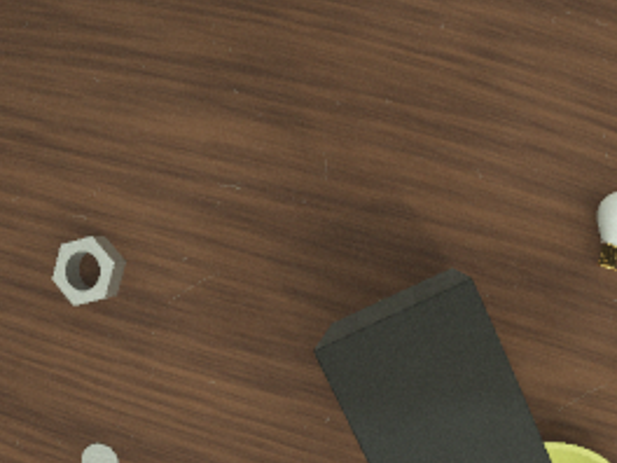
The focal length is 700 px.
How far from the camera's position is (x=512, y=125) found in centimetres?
34.0

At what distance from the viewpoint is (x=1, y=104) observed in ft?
1.223

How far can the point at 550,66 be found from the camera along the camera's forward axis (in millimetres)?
338

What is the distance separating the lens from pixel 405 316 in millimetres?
258

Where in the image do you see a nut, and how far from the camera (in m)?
(71, 270), 0.356 m

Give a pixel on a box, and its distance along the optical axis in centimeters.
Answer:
[433, 401], 25.7 centimeters

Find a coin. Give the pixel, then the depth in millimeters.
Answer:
[101,461], 362 millimeters

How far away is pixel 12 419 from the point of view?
37.1 centimetres

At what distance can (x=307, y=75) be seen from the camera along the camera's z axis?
352 millimetres
